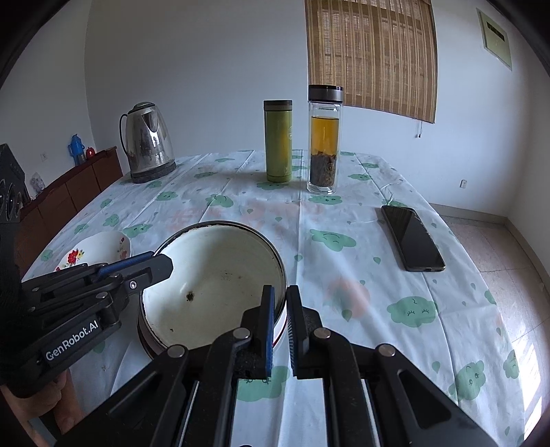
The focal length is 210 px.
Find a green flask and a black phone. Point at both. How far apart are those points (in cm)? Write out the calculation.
Green flask: pixel (277, 141), depth ≈ 41.6 cm
Black phone: pixel (413, 237), depth ≈ 28.9 cm
Offset across the image ≈ 29.7 cm
Depth offset = 41.6 − 28.9 = 12.7 cm
Straight-line distance = √(offset across the image² + depth offset²) = √(29.7² + 12.7²) = 32.3 cm
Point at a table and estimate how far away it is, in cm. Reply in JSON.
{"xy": [361, 241], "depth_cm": 29.9}
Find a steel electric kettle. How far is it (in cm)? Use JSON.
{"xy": [148, 143], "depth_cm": 50.2}
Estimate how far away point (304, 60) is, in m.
1.209
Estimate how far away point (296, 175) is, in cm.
49.9
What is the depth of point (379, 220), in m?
0.342
